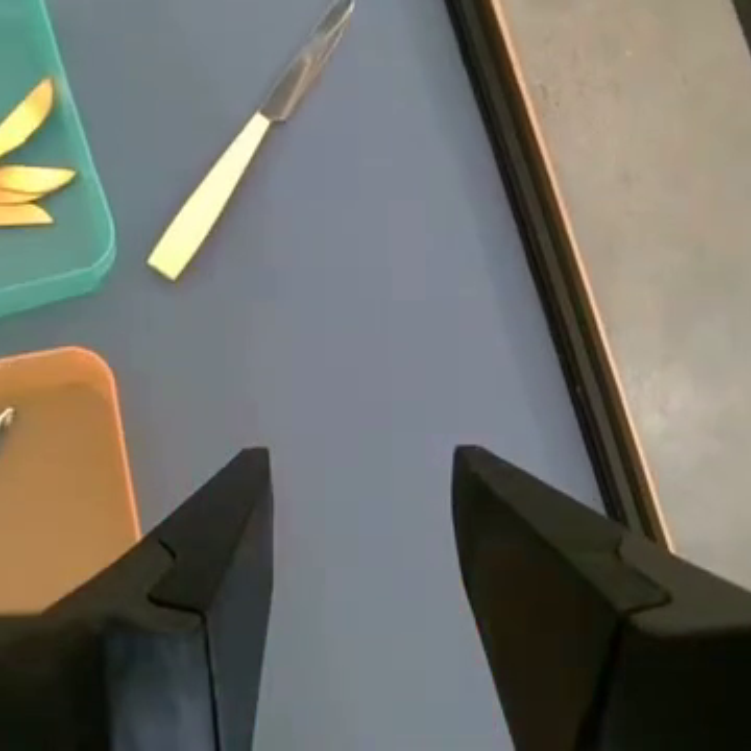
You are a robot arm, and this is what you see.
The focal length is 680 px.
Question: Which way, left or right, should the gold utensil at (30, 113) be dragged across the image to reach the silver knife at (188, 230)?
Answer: right

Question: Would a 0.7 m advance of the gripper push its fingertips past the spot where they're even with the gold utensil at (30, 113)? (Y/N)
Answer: Y

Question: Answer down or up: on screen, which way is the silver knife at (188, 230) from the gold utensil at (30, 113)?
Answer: down

